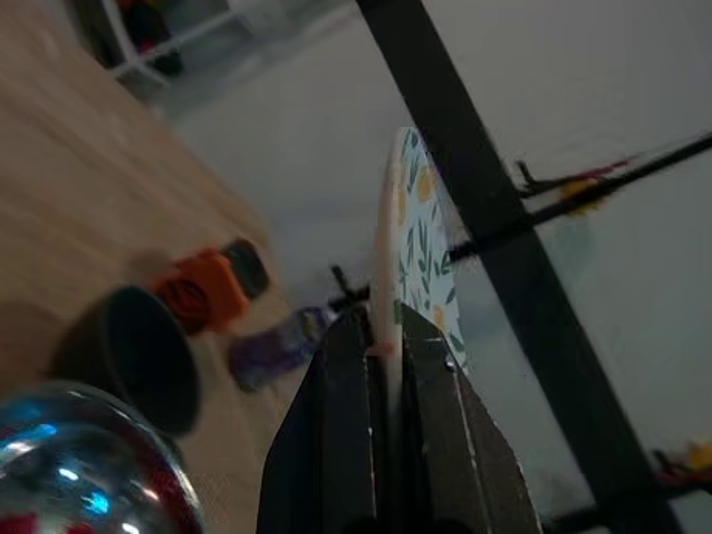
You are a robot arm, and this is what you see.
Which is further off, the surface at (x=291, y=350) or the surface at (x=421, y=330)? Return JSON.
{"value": "surface at (x=291, y=350)"}
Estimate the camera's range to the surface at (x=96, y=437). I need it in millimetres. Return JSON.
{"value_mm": 285}
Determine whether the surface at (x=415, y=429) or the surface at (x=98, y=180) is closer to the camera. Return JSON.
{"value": "surface at (x=415, y=429)"}
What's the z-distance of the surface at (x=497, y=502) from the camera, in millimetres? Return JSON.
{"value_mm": 69}
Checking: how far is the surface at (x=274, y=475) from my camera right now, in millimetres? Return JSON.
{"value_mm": 72}
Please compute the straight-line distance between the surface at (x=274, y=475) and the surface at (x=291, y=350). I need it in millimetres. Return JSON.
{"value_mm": 530}
